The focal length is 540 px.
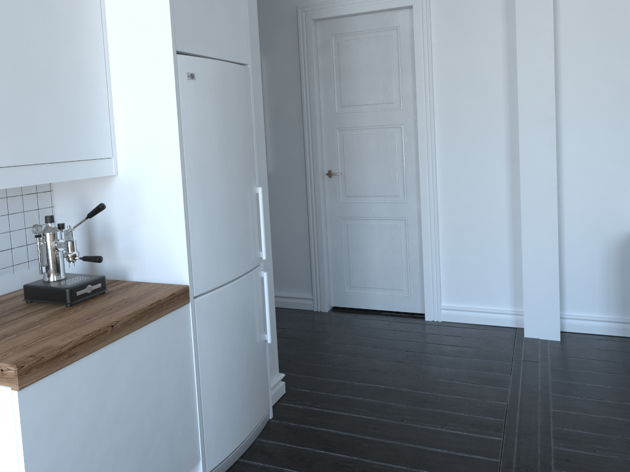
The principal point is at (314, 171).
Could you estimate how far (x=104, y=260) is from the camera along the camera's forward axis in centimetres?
234

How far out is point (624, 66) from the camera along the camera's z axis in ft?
11.4

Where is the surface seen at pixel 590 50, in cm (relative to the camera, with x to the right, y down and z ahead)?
(180, -80, 355)

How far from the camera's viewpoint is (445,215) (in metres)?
4.01

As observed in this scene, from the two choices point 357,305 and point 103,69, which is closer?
point 103,69

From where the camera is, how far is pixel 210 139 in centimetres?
231

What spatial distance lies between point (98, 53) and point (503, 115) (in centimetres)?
272

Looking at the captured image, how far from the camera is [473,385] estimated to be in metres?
3.05

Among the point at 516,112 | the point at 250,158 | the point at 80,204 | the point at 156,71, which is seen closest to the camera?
the point at 156,71

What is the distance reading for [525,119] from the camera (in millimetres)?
3553

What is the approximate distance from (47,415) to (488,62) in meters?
3.34

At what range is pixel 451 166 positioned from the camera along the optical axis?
13.0ft

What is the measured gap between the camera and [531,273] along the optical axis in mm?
3621

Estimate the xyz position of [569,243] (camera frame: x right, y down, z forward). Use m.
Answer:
(1.74, 0.49, 3.70)

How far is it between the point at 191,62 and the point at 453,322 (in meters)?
2.85

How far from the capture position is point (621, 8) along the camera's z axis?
3464 millimetres

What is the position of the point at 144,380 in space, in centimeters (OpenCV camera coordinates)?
(-61, 74, 193)

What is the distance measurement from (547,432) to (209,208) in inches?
74.3

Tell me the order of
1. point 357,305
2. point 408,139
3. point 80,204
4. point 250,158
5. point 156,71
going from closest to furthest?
1. point 156,71
2. point 80,204
3. point 250,158
4. point 408,139
5. point 357,305

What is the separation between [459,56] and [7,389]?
335 cm

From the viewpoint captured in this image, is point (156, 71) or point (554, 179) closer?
point (156, 71)

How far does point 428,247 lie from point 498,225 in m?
0.53

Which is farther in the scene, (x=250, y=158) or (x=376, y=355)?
(x=376, y=355)
